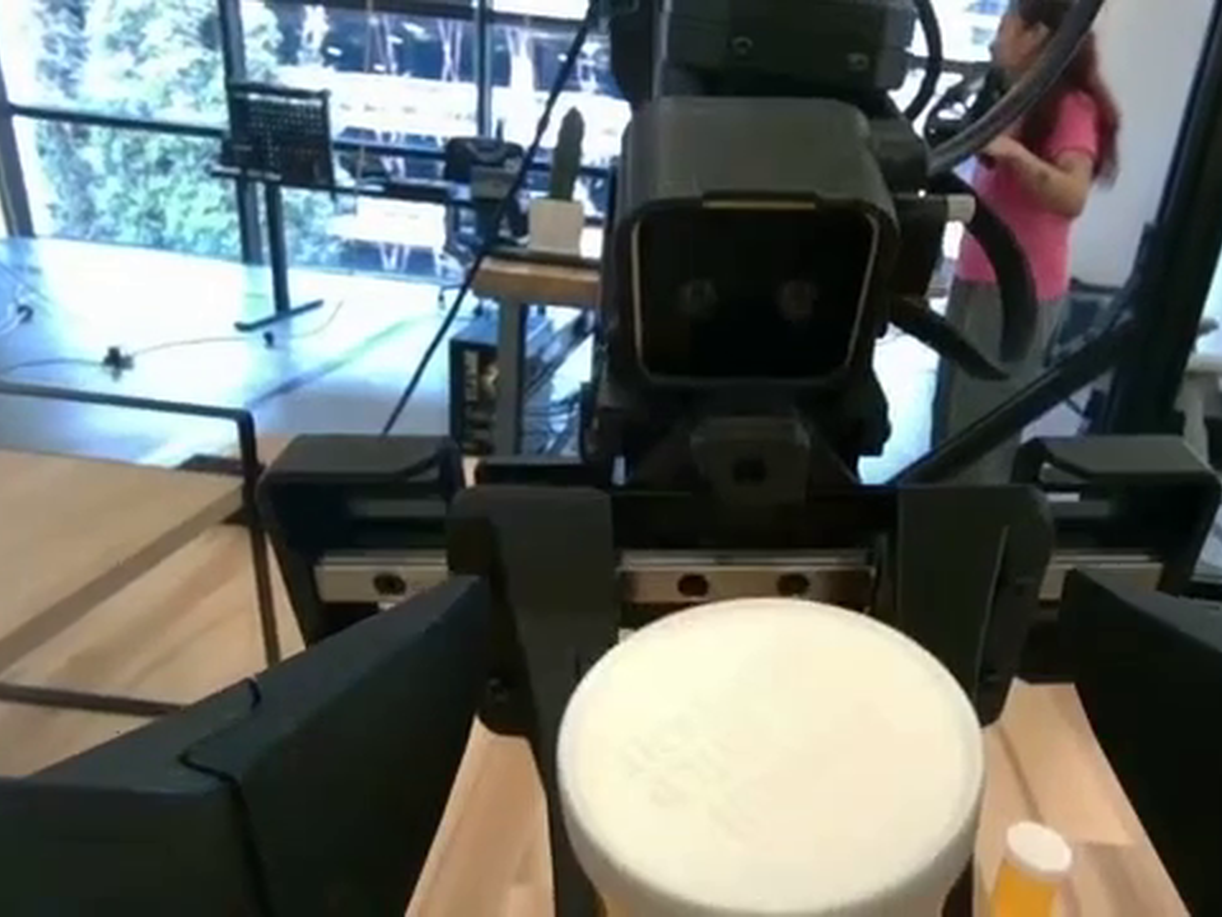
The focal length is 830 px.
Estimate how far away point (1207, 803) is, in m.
0.080
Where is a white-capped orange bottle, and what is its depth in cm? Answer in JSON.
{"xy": [1037, 862], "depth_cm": 33.7}
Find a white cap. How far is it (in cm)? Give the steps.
Position in the image: (772, 739)
Edge pixels: (558, 757), (981, 757)
Span in the image = 981 - 558 = 423 px
True span ~ 4.4 cm
Distance = focal length * true span / span in the image = 830 * 4.4 / 423 = 8.6 cm
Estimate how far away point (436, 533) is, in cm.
16.9
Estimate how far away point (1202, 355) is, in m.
2.180
